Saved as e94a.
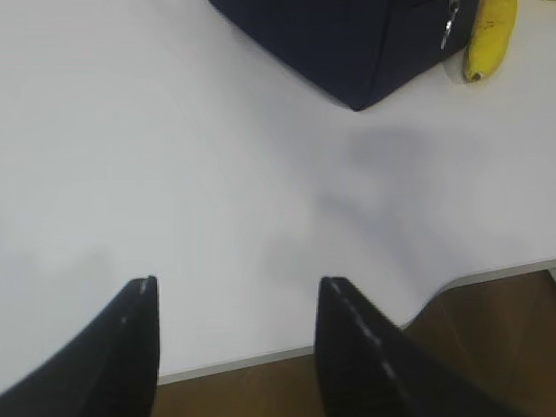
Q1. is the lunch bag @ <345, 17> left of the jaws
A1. no

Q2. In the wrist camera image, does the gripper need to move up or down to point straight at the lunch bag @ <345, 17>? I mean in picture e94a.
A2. up

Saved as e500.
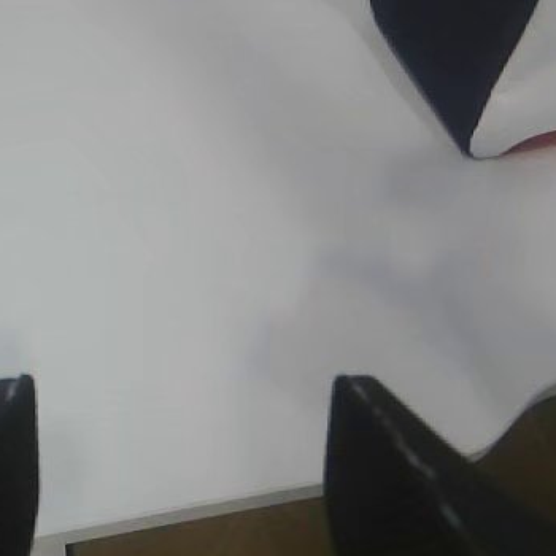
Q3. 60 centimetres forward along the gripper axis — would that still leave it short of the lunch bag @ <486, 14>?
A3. no

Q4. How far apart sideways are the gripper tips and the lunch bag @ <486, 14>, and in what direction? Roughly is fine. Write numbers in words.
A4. right fifteen centimetres

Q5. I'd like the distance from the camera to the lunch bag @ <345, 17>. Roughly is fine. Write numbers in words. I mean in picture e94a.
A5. thirty-one centimetres

